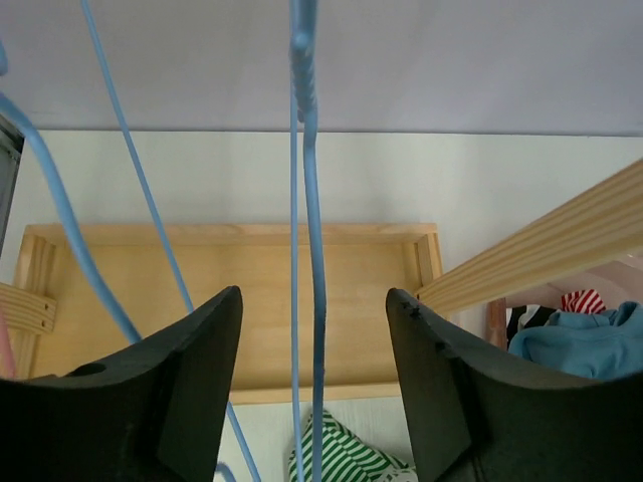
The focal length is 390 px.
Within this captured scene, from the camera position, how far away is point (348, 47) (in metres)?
0.502

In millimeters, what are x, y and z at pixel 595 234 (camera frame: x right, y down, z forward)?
(176, -7, 250)

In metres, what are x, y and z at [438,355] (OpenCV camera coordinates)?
(0.025, 0.024, 0.086)

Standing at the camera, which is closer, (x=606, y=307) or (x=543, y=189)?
(x=606, y=307)

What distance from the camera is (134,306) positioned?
544mm

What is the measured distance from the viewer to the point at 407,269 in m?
0.606

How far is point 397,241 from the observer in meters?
0.606

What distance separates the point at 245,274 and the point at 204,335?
1.598ft

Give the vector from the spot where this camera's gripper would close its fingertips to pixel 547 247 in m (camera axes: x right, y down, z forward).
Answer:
(0.173, -0.017, 0.148)

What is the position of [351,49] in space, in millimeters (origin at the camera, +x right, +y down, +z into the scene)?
(37, -254, 506)

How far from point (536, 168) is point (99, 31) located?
27.61 inches

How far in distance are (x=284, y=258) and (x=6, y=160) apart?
46.8cm

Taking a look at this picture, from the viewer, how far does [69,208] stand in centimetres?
57.2

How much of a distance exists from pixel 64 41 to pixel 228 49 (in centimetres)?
19.2

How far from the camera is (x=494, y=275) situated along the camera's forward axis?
37.0 cm

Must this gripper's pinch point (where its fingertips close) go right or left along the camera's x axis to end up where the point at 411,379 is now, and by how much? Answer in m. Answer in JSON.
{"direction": "right", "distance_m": 0.027}

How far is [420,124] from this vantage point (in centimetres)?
67.6

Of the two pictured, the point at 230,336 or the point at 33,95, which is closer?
the point at 230,336

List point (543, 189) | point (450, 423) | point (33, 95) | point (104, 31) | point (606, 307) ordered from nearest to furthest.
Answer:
point (450, 423) → point (104, 31) → point (33, 95) → point (606, 307) → point (543, 189)

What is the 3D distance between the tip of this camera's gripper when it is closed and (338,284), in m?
0.440

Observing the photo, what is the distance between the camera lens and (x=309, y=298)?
0.576 metres

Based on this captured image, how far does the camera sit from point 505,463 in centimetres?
6.1

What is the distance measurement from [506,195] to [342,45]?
383 millimetres

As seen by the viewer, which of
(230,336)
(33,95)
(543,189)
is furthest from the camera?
(543,189)

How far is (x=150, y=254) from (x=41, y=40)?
0.955 ft

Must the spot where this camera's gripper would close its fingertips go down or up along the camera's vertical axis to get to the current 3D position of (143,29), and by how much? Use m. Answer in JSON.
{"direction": "up", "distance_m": 0.272}

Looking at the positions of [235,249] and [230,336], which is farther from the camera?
[235,249]
